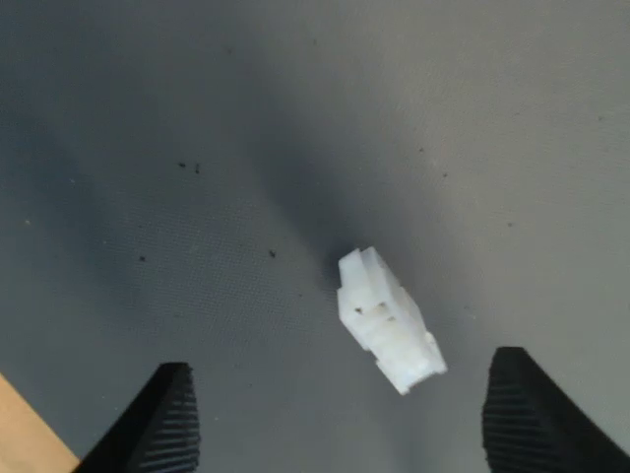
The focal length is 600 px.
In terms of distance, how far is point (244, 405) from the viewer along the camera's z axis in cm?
15.7

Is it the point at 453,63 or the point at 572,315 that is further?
the point at 572,315

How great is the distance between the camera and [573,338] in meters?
0.156

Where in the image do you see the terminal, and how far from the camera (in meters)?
[388, 333], 0.132 meters

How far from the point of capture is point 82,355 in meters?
0.146

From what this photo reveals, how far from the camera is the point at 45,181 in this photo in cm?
12.8

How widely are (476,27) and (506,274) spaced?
5.9 cm

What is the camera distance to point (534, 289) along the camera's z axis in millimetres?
149

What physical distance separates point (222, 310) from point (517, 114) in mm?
81

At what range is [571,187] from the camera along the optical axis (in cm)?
13.8

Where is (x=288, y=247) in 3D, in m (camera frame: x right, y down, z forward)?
(-0.006, 0.002, 0.140)

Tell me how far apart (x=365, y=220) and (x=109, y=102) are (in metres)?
0.060

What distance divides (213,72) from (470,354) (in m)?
0.094

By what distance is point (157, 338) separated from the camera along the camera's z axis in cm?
14.6

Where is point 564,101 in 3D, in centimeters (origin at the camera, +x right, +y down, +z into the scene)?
(5.3, -2.9, 13.0)

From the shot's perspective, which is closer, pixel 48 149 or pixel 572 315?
pixel 48 149

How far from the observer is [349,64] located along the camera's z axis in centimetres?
12.3
